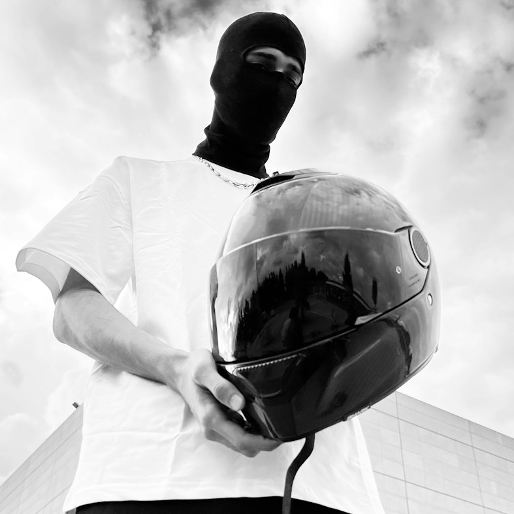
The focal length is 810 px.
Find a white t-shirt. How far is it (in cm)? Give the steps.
Location: (170, 302)
Edges: (97, 177), (241, 496)
Span in the image = √((241 − 97)² + (496 − 177)²) = 350 px
Actual span ≈ 47.9 cm
Depth = focal length × actual span ÷ span in the image = 810 × 47.9 ÷ 350 = 110.9 cm
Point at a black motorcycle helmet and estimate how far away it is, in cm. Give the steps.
Location: (322, 300)
Edges: (293, 439), (345, 175)
Span in the image = √((345 − 293)² + (439 − 175)²) = 269 px
Actual span ≈ 29.6 cm
Depth = focal length × actual span ÷ span in the image = 810 × 29.6 ÷ 269 = 89.1 cm
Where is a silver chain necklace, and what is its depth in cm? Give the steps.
Location: (224, 177)
Edges: (194, 158), (253, 188)
Span in the image = √((253 − 194)² + (188 − 158)²) = 66 px
Actual span ≈ 10.9 cm
Depth = focal length × actual span ÷ span in the image = 810 × 10.9 ÷ 66 = 133.8 cm
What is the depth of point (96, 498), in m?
0.964
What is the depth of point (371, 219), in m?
0.919
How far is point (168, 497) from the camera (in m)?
0.951
